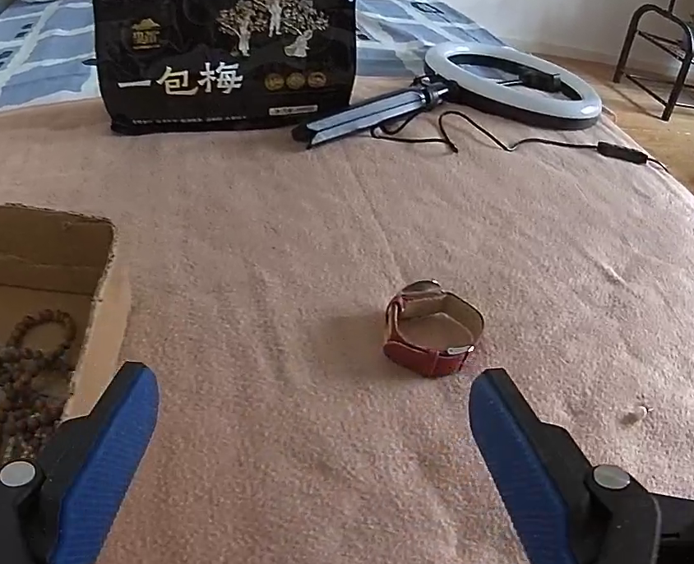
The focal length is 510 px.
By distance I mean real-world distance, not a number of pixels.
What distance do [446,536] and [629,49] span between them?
2110 mm

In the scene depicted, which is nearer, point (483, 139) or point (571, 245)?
point (571, 245)

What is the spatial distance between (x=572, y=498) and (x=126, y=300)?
0.849 ft

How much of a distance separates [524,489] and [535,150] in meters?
0.49

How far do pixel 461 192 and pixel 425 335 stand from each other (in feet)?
0.56

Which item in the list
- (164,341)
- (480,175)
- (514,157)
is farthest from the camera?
(514,157)

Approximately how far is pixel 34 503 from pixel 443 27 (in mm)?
990

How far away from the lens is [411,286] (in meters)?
0.31

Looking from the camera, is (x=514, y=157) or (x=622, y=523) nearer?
(x=622, y=523)

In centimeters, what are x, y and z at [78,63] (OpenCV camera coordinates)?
(-35.5, -28.6, 56.0)

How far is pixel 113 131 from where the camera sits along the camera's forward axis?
0.43 meters

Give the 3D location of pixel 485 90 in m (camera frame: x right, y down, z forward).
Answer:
(0.164, -0.218, 0.544)

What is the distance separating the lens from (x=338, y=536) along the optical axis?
0.700ft

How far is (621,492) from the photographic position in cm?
7.2

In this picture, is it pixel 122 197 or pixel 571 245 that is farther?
pixel 571 245

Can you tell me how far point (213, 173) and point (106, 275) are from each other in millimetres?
200

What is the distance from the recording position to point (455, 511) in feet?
0.75

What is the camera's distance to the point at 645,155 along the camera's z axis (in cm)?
52.8

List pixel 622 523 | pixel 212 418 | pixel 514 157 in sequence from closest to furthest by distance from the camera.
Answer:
pixel 622 523 < pixel 212 418 < pixel 514 157

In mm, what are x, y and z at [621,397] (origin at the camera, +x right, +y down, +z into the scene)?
(176, 77, 286)

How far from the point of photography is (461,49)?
0.68 m

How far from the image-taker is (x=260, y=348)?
28.5 cm

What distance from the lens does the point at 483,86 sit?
54.6 centimetres
